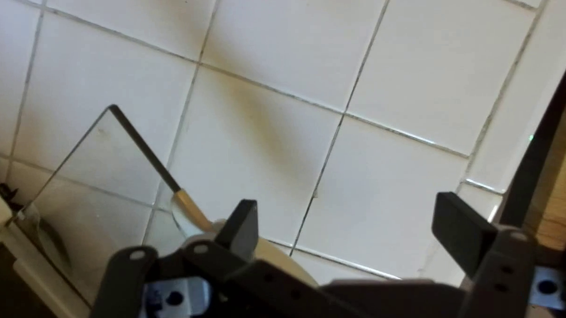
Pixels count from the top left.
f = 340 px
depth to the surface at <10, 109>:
0.25 m
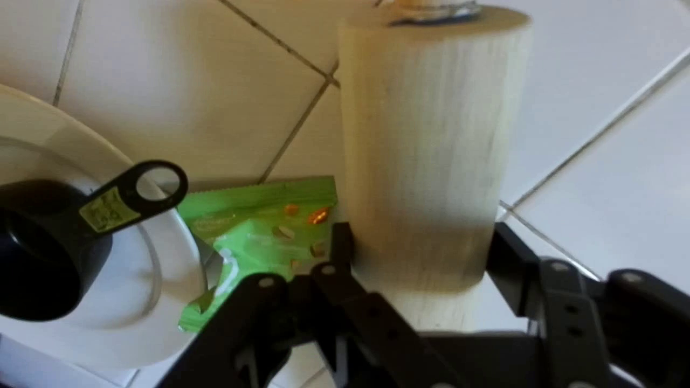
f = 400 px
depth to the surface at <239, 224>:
0.21 m
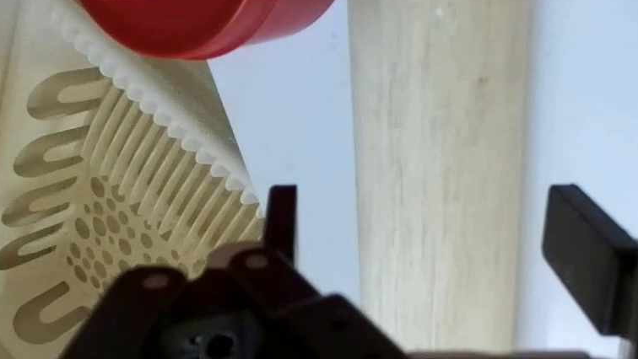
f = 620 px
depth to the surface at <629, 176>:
0.21 m
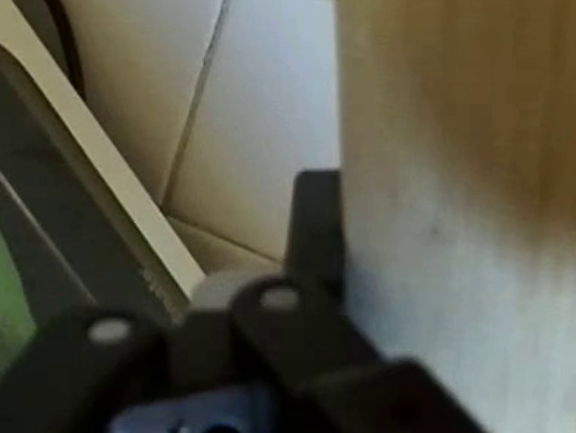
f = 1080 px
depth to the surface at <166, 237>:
0.41 m
